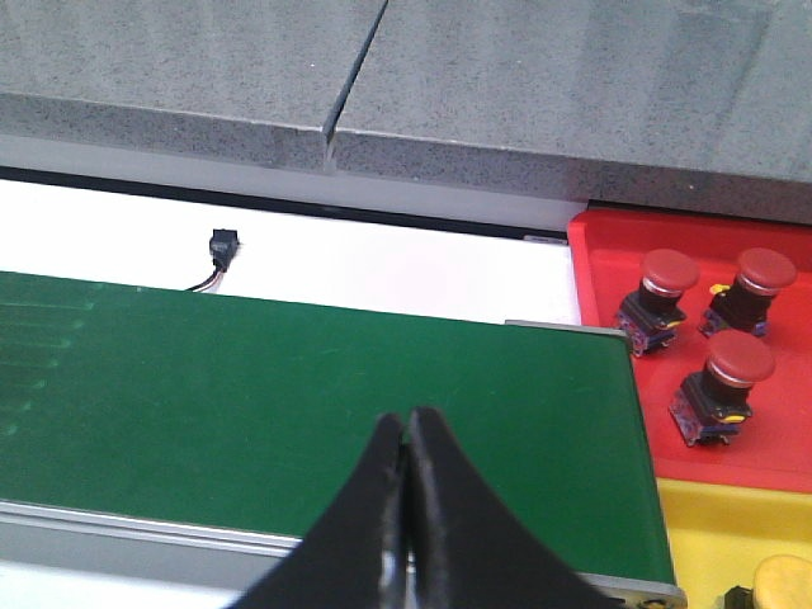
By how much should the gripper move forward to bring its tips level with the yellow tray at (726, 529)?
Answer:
roughly 19.9 cm
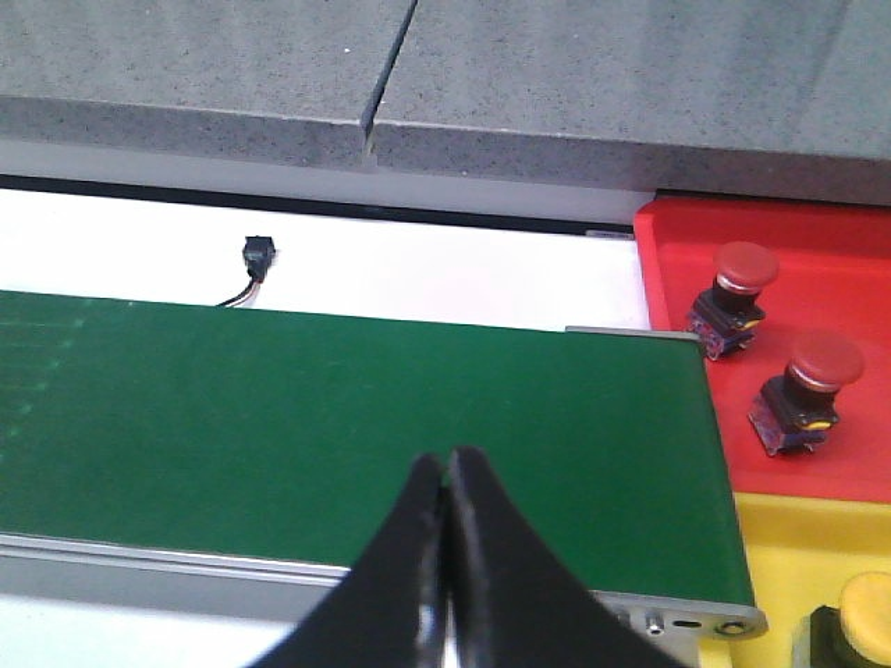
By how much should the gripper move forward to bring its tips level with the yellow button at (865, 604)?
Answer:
roughly 12.5 cm
